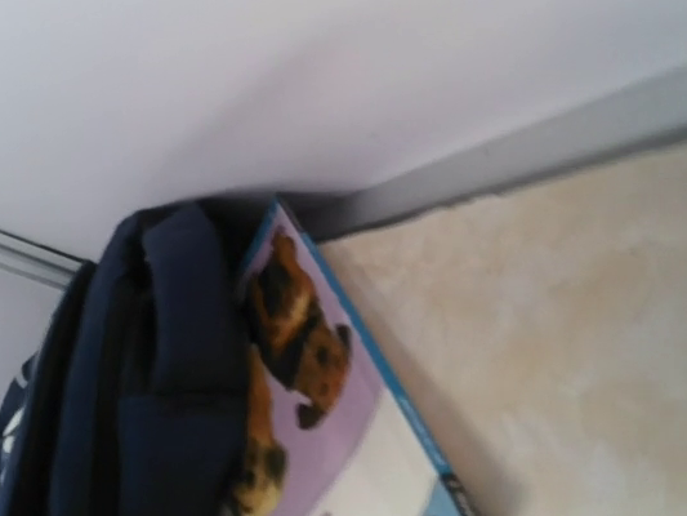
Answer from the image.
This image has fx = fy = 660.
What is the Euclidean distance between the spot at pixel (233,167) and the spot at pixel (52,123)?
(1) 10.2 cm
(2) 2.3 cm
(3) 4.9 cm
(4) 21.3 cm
(1)
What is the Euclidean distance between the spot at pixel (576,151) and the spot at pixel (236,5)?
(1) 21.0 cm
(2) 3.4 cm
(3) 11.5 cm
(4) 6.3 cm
(3)
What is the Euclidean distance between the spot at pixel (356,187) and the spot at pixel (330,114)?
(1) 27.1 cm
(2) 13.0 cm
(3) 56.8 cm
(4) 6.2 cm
(4)
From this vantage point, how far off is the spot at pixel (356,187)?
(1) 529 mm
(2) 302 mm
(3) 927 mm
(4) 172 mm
(2)
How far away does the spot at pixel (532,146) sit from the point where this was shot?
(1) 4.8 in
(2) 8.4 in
(2)
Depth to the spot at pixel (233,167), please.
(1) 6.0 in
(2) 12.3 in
(2)
